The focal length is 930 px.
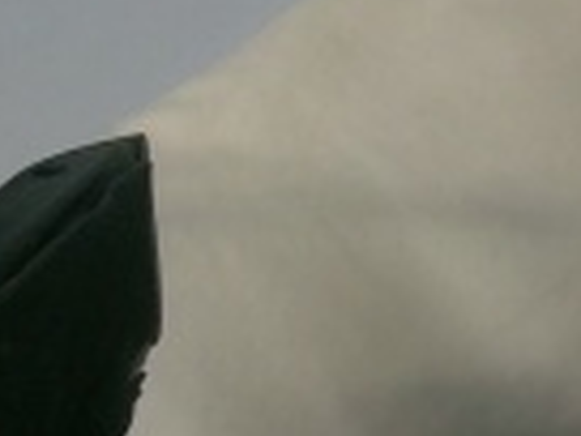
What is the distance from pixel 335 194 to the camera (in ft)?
0.620

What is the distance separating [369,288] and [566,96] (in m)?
0.057

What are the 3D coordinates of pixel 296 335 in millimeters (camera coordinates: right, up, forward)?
(2, -22, 178)

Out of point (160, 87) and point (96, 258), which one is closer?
point (96, 258)

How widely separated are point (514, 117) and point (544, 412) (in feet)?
0.199

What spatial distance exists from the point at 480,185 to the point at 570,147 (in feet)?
0.065

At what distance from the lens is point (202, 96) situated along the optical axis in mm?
208

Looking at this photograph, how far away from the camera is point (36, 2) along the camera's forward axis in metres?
0.232

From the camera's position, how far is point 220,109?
205 mm

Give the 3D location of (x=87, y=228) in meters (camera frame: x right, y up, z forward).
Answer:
(-0.017, -0.001, 0.084)

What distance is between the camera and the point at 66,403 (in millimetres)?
81

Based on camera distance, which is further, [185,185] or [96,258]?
[185,185]

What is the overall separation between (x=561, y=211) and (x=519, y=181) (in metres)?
0.011

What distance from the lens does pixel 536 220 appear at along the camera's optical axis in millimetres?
176

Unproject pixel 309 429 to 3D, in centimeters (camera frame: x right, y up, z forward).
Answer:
(0.4, -3.7, 17.0)

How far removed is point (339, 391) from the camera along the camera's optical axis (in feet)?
0.564

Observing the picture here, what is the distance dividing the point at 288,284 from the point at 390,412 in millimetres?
32

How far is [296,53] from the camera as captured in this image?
20.7 cm

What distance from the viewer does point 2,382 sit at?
0.071 meters

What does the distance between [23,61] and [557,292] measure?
0.438 ft
